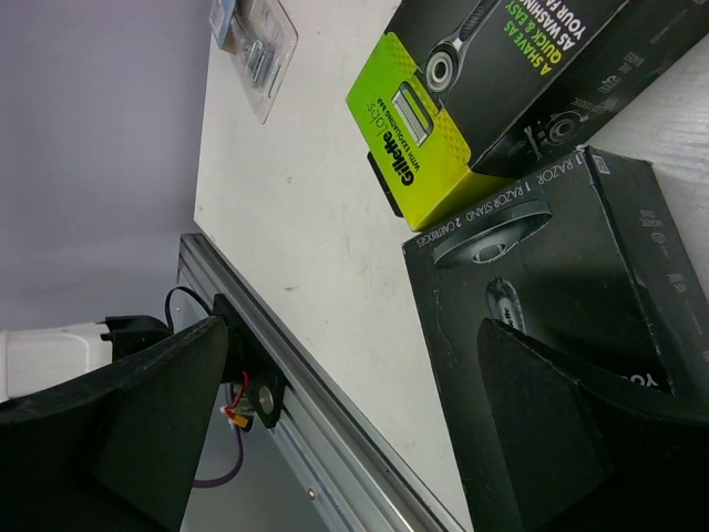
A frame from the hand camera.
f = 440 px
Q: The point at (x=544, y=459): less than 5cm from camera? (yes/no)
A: no
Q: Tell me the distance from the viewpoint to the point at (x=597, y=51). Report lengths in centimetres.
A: approx. 14.4cm
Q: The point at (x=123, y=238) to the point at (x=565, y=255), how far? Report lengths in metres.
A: approx. 0.682m
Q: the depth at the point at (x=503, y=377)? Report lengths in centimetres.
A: approx. 12.2cm
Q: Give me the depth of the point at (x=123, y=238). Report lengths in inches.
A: approx. 26.7in
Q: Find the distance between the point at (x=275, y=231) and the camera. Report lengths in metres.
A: approx. 0.450m
